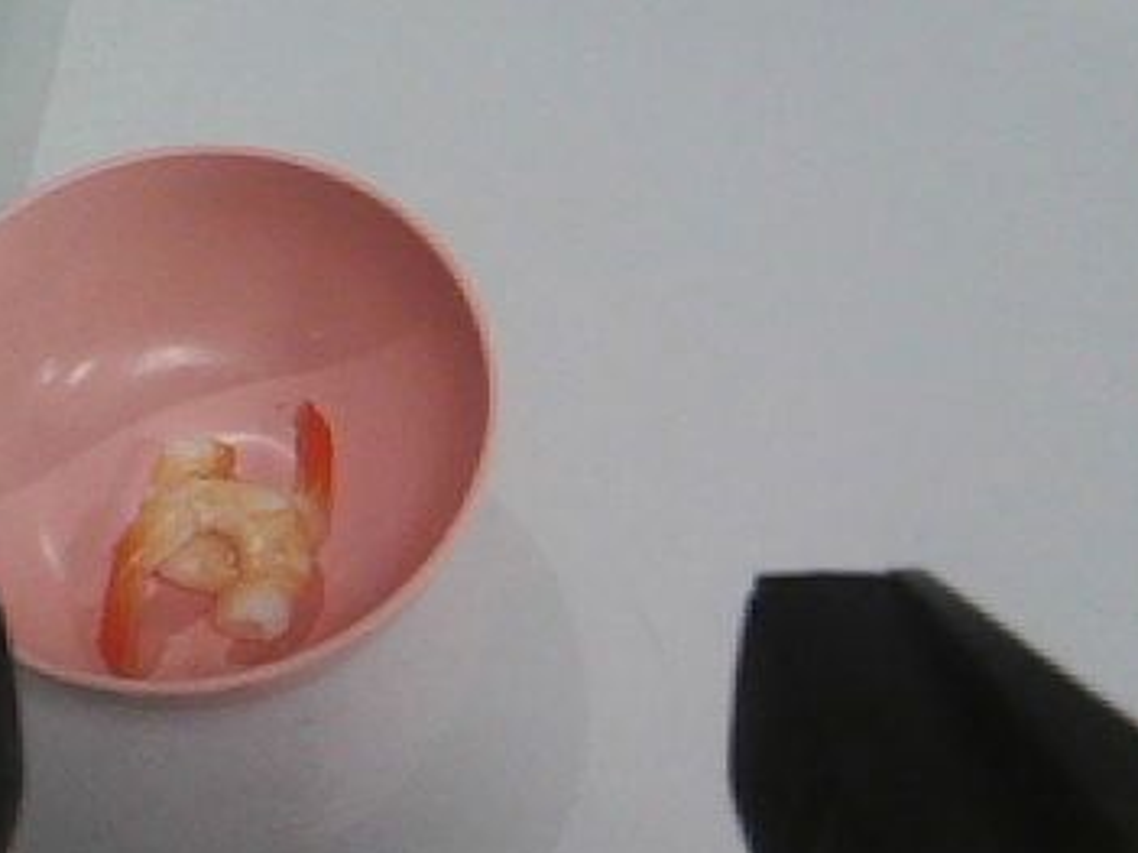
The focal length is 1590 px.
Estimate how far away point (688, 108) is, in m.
0.462
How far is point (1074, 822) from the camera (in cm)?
8.2
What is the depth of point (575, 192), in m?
0.446
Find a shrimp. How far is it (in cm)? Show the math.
Pixel: (225, 536)
Opposite edges: (112, 567), (331, 511)
Span in the image = √((331 − 112)² + (567 − 511)²) = 226 px
Actual span ≈ 5.2 cm
Distance = focal length × actual span ÷ span in the image = 1590 × 5.2 ÷ 226 = 36.6 cm
